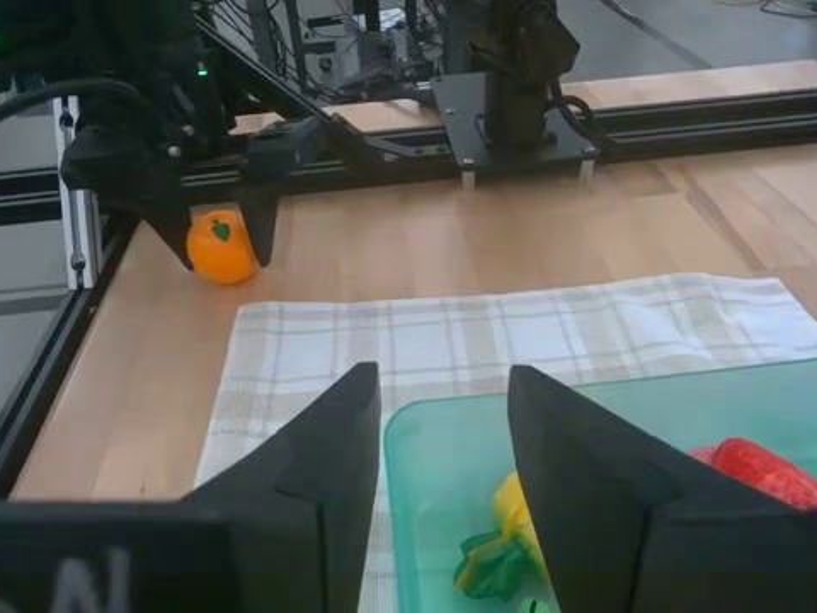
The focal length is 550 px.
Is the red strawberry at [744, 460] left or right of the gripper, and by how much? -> right: 13.1 cm
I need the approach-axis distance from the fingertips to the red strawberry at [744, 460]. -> 9.0 cm
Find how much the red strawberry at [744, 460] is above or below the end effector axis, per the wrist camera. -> down: 8.2 cm
